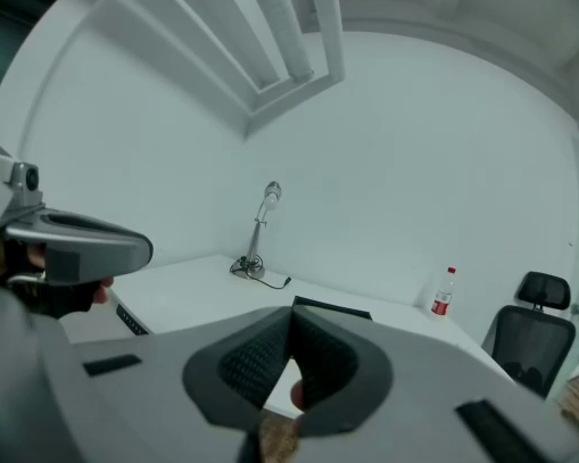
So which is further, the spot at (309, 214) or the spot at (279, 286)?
the spot at (309, 214)
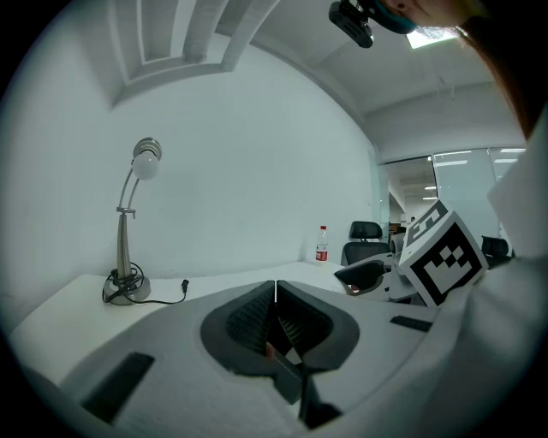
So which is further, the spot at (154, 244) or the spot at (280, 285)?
the spot at (154, 244)
